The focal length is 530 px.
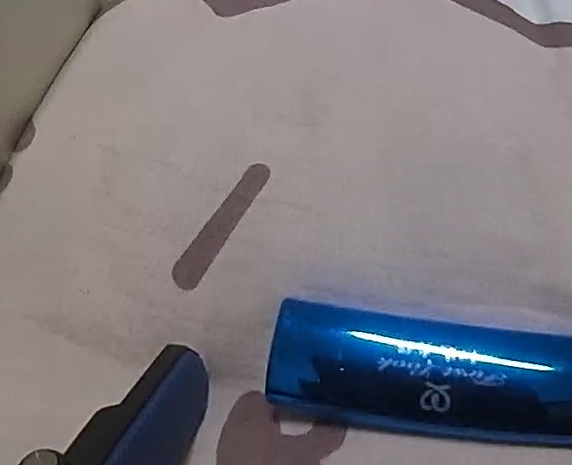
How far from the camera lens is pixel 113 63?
0.17m

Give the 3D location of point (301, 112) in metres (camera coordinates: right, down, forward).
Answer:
(0.003, -0.032, 0.137)

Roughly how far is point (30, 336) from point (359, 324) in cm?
8.1

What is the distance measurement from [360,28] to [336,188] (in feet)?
0.20

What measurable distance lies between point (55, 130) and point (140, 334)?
79 mm

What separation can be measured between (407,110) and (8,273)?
0.381 ft

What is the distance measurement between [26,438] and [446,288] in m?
0.10

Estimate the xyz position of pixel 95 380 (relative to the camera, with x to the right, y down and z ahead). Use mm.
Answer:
(-44, 32, 108)

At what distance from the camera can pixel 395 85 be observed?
0.448 ft

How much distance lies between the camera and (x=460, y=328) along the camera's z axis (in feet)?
0.31

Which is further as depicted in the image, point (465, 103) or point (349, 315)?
point (465, 103)

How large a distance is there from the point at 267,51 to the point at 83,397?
0.354ft

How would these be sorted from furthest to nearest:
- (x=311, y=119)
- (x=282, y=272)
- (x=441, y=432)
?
(x=311, y=119) > (x=282, y=272) > (x=441, y=432)

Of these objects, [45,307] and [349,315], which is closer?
[349,315]

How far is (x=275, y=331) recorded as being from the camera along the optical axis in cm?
9.9

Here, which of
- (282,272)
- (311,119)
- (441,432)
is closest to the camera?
(441,432)

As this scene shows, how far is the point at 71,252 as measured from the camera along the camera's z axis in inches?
5.01

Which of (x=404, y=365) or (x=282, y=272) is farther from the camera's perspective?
(x=282, y=272)

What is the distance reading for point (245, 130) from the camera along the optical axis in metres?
0.14

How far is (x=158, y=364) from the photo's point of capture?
0.321ft

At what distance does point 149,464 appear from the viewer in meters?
0.09

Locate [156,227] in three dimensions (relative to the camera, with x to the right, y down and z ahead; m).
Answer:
(-0.032, -0.001, 0.126)

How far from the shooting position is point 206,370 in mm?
104
